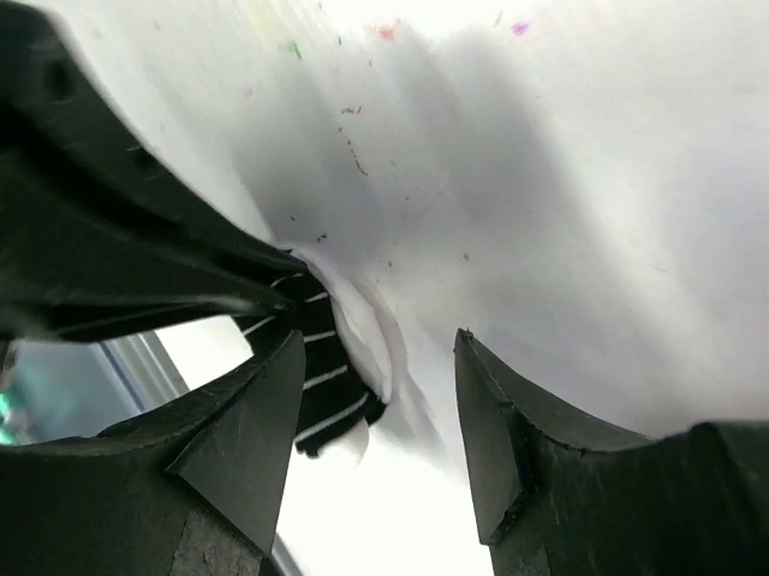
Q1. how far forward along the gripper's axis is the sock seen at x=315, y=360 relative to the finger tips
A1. Roughly 1.0 cm.

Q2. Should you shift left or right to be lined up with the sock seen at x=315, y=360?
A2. Left.

